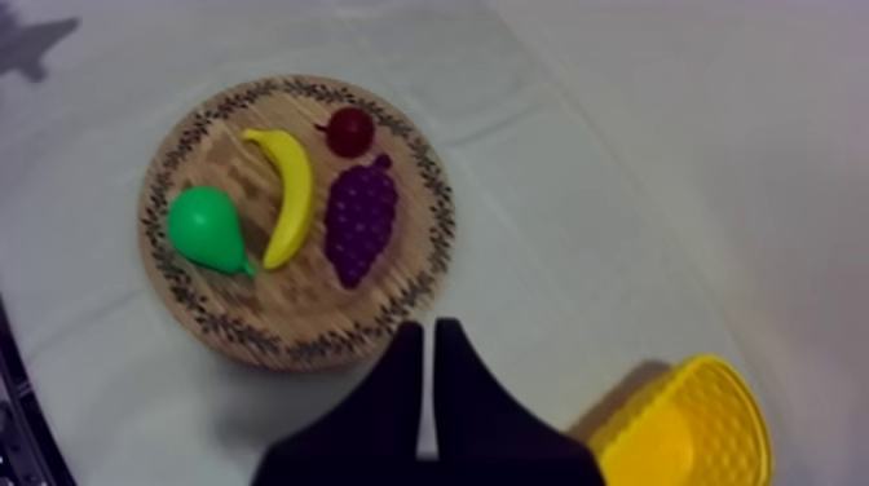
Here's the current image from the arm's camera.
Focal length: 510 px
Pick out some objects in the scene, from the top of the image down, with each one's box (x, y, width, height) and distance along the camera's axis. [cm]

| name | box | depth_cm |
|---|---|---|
| round wooden board | [138, 76, 317, 294] | 41.9 |
| red toy cherry | [317, 107, 58, 51] | 46.4 |
| yellow toy banana | [242, 129, 72, 141] | 44.3 |
| purple toy grapes | [325, 154, 73, 136] | 42.7 |
| green toy pear | [168, 186, 87, 89] | 37.3 |
| yellow plastic basket | [590, 355, 182, 131] | 48.0 |

